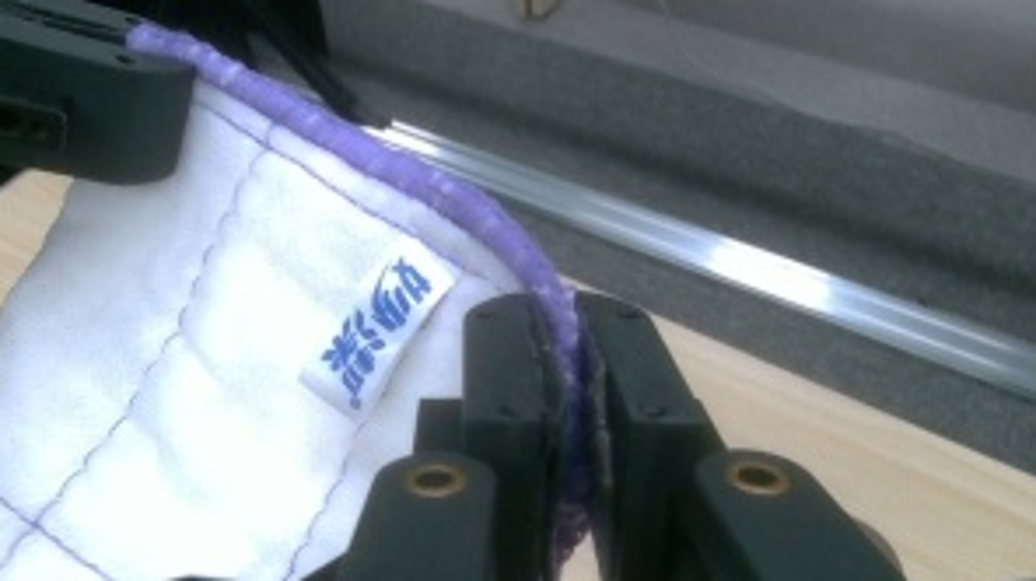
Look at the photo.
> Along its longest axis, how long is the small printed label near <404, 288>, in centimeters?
That's around 2.8 cm.
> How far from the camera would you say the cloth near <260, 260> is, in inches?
4.9 in, roughly.
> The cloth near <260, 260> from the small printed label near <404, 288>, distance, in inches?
They're about 1.1 in apart.
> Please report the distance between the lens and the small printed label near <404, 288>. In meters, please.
Around 0.114 m.
